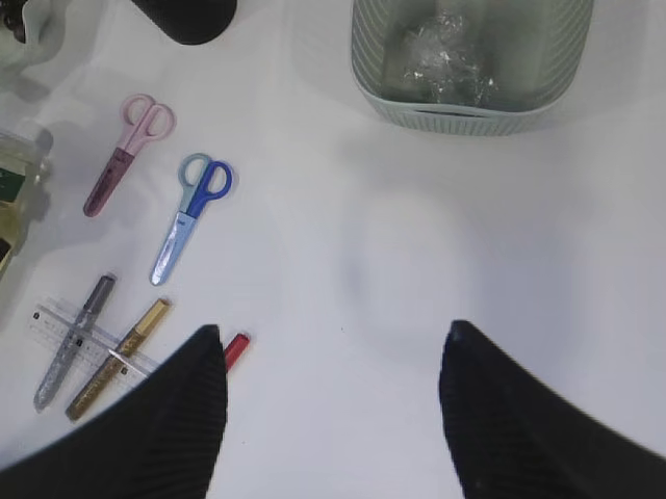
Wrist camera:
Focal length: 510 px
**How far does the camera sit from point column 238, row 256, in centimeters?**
44.3 centimeters.

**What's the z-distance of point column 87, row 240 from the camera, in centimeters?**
Depth: 47.5 centimeters.

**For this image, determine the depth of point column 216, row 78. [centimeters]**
Looks like 47.0 centimeters.

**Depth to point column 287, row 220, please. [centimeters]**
The depth is 43.8 centimeters.

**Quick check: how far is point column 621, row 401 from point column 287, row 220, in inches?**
Somewhere around 11.3 inches.

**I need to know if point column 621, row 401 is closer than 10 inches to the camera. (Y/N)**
N.

